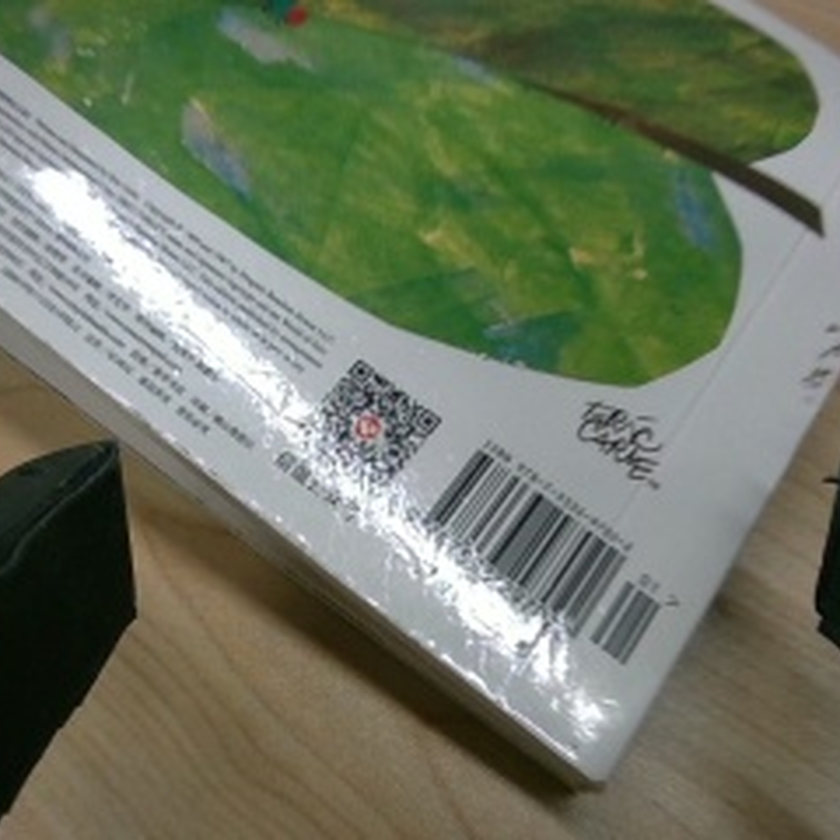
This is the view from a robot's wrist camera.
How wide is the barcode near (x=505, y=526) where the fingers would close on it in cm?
1.2cm.
